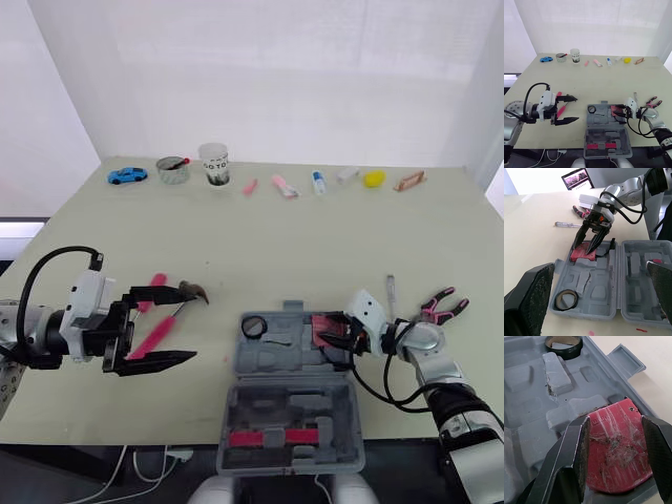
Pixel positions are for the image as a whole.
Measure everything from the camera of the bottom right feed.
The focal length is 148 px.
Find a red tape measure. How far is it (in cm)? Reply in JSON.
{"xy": [612, 446], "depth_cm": 9.2}
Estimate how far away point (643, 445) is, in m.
0.091
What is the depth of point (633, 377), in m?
0.151
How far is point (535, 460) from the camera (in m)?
0.095
